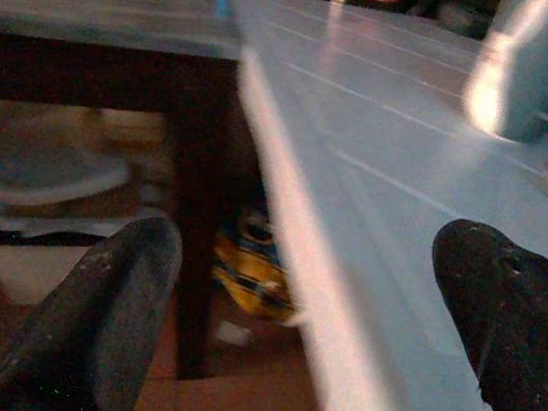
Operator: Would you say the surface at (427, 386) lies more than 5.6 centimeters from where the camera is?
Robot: Yep
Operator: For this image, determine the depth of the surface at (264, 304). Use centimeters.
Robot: Around 85.5 centimeters.
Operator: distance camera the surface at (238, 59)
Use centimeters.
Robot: It's roughly 40.5 centimeters from the lens.
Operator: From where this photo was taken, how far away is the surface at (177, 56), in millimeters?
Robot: Estimated at 397 millimeters.
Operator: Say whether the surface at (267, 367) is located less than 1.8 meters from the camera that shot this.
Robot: Yep
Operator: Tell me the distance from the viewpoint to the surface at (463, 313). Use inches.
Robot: 3.4 inches or so.
